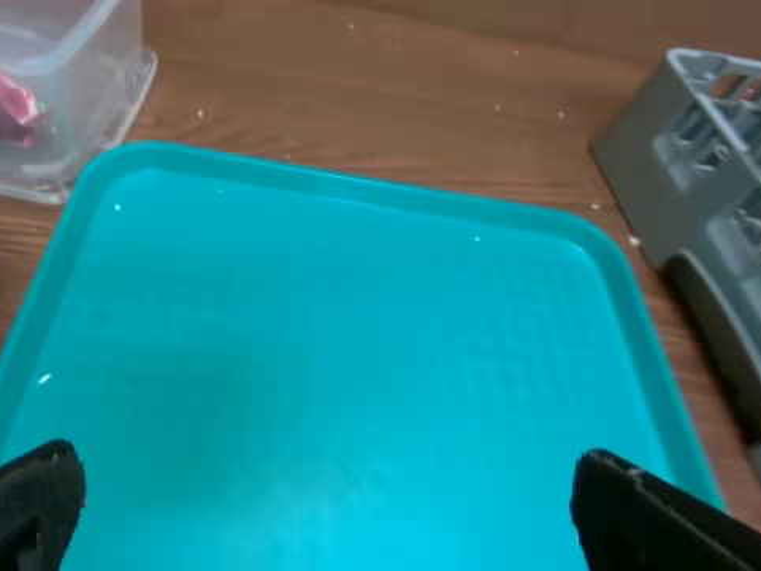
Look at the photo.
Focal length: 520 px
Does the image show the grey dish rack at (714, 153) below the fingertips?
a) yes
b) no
b
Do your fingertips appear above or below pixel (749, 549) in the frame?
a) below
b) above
b
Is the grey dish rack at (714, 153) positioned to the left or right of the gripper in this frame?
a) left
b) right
b
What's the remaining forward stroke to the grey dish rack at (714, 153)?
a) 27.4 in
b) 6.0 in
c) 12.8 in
c
